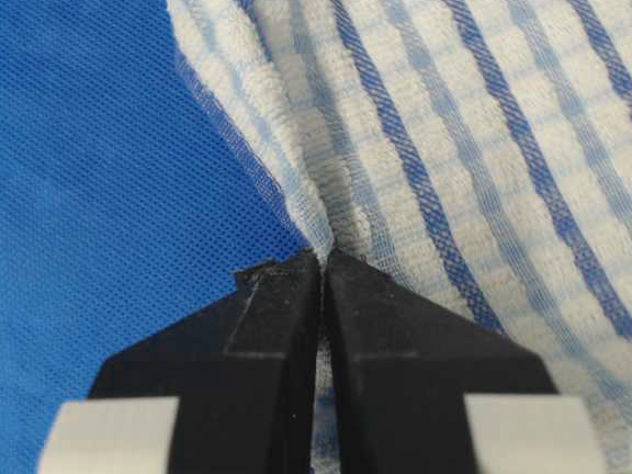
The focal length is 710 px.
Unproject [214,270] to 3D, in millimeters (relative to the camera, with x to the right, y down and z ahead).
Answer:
(-23, 8, 165)

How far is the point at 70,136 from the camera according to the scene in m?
0.171

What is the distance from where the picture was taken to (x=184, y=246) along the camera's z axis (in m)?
0.167

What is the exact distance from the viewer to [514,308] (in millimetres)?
163

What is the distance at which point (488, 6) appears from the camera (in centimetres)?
16.6

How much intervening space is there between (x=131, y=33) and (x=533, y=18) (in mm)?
95

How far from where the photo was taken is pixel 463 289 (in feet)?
0.534

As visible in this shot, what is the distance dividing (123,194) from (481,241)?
84 millimetres

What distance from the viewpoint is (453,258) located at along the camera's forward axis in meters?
0.163

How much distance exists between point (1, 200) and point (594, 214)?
0.139 metres

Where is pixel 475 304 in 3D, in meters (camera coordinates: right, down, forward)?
(0.037, 0.015, 0.163)

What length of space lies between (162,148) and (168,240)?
0.072 ft

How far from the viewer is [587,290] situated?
0.162m

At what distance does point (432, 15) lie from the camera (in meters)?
0.167

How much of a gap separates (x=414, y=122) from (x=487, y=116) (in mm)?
17

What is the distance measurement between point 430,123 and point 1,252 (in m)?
0.106

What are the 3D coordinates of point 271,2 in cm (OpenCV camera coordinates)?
(-1.0, -5.4, 16.4)

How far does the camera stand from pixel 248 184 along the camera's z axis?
0.164 meters
